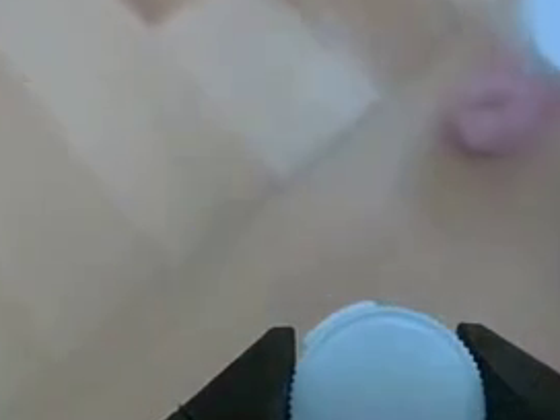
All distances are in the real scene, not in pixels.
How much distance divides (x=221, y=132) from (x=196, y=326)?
61 mm

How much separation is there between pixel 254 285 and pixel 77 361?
0.059m

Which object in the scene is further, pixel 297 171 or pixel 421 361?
pixel 297 171

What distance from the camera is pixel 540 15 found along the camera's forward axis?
0.108 meters

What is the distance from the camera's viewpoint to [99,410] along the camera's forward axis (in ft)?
0.667

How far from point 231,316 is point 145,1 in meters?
0.105

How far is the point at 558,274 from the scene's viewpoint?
0.679 feet

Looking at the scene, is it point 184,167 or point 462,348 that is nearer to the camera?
point 462,348

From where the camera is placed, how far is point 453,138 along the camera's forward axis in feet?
0.701

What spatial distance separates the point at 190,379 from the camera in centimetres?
20.4

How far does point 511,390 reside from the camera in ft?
0.260

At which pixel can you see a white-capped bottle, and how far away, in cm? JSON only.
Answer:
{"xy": [386, 406], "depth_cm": 8.6}

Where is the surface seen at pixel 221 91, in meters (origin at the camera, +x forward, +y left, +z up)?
(0.217, 0.018, 0.037)

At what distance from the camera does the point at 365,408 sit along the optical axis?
86 mm

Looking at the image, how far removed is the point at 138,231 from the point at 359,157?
73mm

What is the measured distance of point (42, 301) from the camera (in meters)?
0.208

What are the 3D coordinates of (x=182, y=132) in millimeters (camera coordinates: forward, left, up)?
(215, 31, 24)
